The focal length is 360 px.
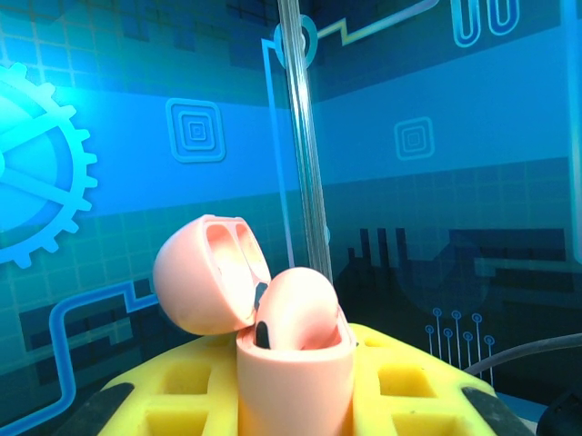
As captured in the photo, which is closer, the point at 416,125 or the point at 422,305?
the point at 416,125

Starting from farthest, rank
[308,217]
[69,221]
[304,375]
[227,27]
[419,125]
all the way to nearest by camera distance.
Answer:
[308,217], [227,27], [419,125], [69,221], [304,375]

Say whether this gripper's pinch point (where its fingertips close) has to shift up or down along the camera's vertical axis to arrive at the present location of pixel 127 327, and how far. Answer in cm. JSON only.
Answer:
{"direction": "down", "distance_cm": 13.9}

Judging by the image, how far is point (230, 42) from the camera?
720 mm

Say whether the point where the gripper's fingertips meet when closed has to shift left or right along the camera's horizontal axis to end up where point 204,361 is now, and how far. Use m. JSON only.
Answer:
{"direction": "left", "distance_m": 0.019}

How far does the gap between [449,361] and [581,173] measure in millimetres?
412

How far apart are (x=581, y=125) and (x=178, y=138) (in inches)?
24.96

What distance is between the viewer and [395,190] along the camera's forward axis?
0.723 metres

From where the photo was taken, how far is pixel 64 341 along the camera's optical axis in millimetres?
490

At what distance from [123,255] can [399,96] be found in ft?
1.887

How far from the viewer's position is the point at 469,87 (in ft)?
1.972

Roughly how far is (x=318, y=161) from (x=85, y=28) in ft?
1.686

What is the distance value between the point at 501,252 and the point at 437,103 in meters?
0.288

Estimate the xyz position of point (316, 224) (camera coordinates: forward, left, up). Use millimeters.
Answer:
(848, -62, -17)

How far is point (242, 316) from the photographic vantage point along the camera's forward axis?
2.53 inches

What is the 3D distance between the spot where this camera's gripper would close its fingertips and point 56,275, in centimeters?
51.5

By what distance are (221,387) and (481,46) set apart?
2.248 ft

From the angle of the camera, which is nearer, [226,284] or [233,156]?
[226,284]

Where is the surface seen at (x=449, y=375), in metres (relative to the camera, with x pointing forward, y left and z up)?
(0.066, -0.030, -0.030)

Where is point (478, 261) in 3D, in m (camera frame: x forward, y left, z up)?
(0.632, -0.338, -0.078)

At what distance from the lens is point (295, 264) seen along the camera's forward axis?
0.830m

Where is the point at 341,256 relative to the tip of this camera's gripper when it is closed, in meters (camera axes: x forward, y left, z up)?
(0.746, -0.118, -0.058)

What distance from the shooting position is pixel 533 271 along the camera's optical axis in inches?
22.69

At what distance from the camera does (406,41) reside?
0.660 metres

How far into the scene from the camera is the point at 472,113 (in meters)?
0.604

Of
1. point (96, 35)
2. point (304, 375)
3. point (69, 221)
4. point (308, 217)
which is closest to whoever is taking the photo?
point (304, 375)
